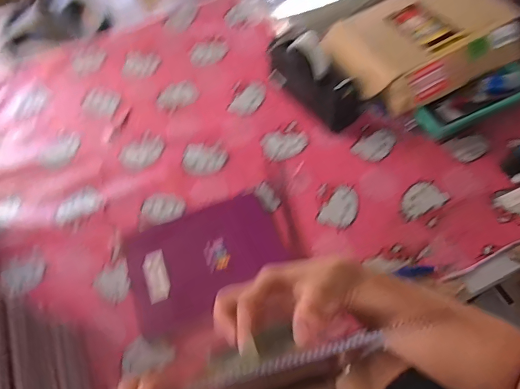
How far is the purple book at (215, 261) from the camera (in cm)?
66.5
